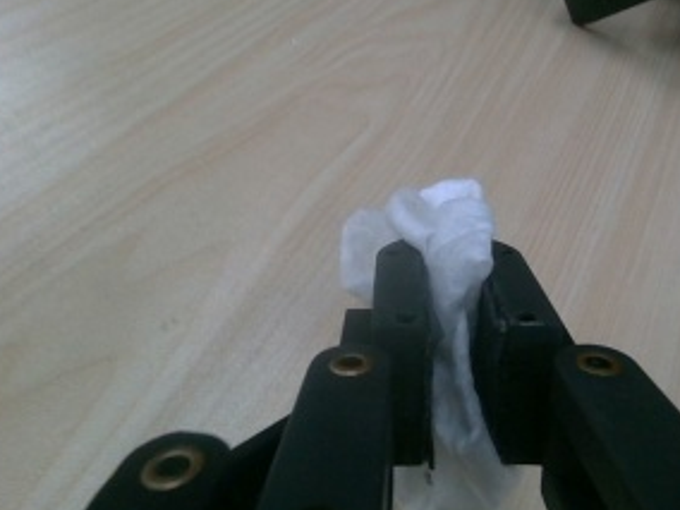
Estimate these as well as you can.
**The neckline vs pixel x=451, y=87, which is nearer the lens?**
This photo doesn't show any neckline.

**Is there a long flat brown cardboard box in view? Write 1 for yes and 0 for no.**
0

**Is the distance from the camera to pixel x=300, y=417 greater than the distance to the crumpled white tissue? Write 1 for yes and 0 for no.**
0

